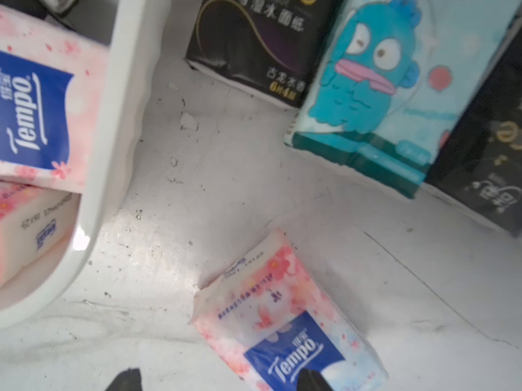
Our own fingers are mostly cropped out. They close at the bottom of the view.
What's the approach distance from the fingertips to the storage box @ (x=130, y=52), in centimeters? 1.7 cm.
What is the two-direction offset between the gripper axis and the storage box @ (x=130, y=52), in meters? 0.022 m to the left, then 0.086 m up.
